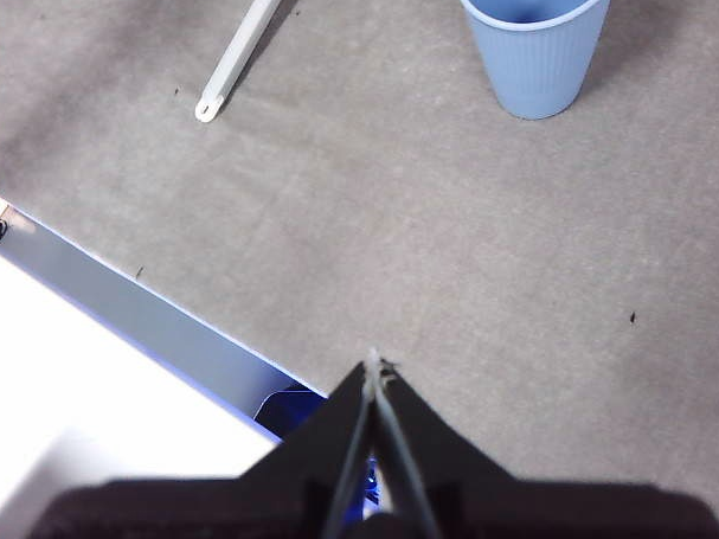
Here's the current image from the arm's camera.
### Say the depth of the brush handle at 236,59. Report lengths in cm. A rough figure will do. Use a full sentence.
From the lens, the brush handle at 236,59 is about 45 cm away.

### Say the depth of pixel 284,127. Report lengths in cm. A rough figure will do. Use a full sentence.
From the lens, pixel 284,127 is about 42 cm away.

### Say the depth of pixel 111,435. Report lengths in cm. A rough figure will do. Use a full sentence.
From the lens, pixel 111,435 is about 40 cm away.

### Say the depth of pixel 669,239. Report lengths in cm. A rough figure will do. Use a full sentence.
From the lens, pixel 669,239 is about 32 cm away.

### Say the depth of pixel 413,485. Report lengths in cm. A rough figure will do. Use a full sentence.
From the lens, pixel 413,485 is about 8 cm away.

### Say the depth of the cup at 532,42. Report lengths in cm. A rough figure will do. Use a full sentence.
From the lens, the cup at 532,42 is about 28 cm away.

